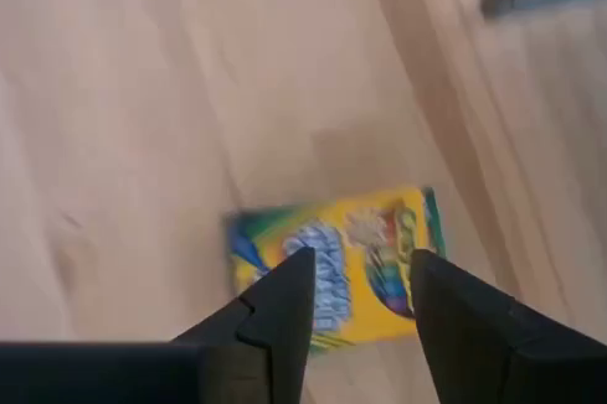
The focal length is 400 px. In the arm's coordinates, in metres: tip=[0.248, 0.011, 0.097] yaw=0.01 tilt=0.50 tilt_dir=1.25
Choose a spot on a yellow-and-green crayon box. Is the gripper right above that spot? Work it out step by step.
Yellow-and-green crayon box: at (365, 229)
Going straight down, the gripper lands at: (325, 253)
Offset right in the picture ≈ 0.020 m
Offset up in the picture ≈ 0.012 m
Picture right, in the arm's axes = (cos(yaw), sin(yaw)) = (cos(0.01), sin(0.01)) = (1.000, 0.010)
Picture up, in the arm's axes = (-sin(yaw), cos(yaw)) = (-0.010, 1.000)
Move = offset right × picture right + offset up × picture up = 0.020 × (1.000, 0.010) + 0.012 × (-0.010, 1.000) = (0.020, 0.012) m
Target = tip + move = (0.248, 0.011) + (0.020, 0.012) = (0.268, 0.023) m
Length of the move = √(0.020² + 0.012²) = 0.023 m
Lined up (within 0.02 m)? 0.023 ≥ 0.02, so no
